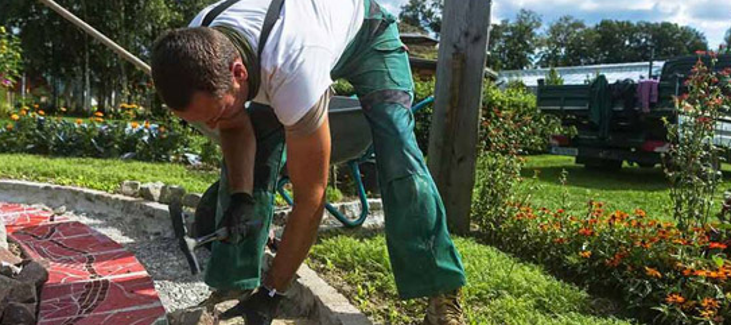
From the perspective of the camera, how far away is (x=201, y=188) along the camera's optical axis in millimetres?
4755

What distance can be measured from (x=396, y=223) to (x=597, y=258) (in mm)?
1275

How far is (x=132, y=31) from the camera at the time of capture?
2208 cm

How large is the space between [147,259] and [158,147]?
3840mm

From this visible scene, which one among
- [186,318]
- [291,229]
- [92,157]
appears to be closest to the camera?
[291,229]

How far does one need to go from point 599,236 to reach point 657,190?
4.11 meters

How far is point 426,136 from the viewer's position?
8558 millimetres

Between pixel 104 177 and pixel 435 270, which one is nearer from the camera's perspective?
pixel 435 270

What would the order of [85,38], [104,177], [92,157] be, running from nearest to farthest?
[104,177]
[92,157]
[85,38]

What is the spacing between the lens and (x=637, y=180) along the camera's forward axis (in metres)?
7.46

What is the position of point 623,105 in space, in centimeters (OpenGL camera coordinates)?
(329, 72, -727)

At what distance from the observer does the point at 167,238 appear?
12.7 feet

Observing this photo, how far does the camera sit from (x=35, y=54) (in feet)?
74.8

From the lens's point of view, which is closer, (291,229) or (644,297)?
(291,229)

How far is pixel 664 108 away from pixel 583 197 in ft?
6.35

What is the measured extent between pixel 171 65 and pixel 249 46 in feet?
0.82

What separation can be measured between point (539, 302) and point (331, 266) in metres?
0.99

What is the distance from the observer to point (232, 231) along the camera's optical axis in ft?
7.36

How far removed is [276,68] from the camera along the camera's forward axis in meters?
1.74

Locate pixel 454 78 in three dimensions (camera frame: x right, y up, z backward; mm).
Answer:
(542, 504, -3560)

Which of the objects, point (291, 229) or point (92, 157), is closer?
point (291, 229)

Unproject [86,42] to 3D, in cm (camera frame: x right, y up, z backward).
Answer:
(-1014, 442, -2309)

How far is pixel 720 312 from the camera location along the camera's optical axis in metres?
2.05
